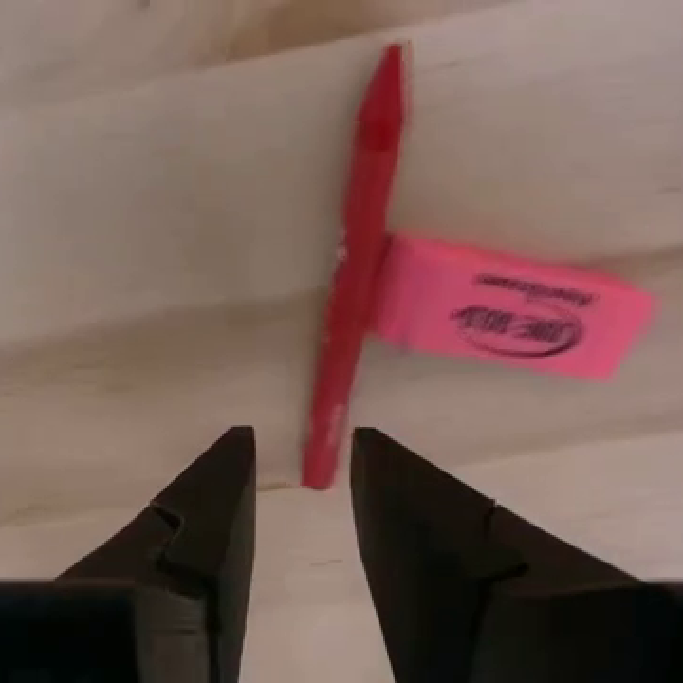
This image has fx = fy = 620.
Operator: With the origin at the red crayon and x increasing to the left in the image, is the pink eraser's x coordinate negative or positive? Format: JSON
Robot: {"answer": "negative"}
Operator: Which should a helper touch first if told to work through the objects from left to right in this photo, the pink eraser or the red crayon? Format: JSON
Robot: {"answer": "the red crayon"}
